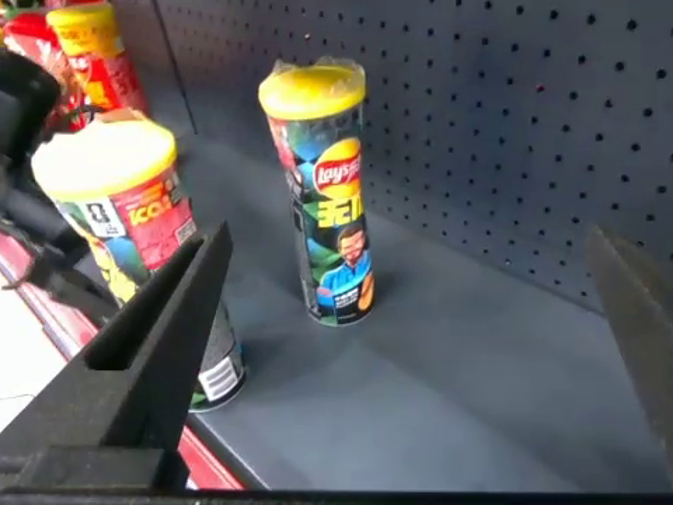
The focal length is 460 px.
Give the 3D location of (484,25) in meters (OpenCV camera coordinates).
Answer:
(0.110, -0.168, 0.334)

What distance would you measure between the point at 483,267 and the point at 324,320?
0.545 ft

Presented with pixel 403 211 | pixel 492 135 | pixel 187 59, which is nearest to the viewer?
pixel 492 135

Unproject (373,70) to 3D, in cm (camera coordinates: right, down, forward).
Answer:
(3.5, -17.1, 43.2)

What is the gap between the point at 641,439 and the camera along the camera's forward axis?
0.979 ft

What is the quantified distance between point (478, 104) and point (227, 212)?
321 millimetres

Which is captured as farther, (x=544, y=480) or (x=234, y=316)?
(x=234, y=316)

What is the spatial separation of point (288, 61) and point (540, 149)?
0.295 metres

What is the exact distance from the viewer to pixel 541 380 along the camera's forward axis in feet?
1.115

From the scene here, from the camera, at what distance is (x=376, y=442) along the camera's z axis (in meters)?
0.316

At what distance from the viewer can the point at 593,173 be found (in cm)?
33.0

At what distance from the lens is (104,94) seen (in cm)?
56.2

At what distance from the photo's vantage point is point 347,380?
357mm

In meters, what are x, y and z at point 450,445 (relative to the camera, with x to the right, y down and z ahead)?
(0.078, 0.132, 0.309)

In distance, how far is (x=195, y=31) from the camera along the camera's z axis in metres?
0.617

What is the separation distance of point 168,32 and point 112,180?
0.545m

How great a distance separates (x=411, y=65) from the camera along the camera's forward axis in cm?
39.8

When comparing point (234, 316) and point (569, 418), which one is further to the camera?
point (234, 316)

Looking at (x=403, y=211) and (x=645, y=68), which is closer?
(x=645, y=68)

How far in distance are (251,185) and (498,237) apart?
32.7 centimetres

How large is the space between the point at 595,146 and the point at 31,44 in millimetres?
763

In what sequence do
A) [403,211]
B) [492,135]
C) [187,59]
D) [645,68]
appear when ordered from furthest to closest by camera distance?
1. [187,59]
2. [403,211]
3. [492,135]
4. [645,68]

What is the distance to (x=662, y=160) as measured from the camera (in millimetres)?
293
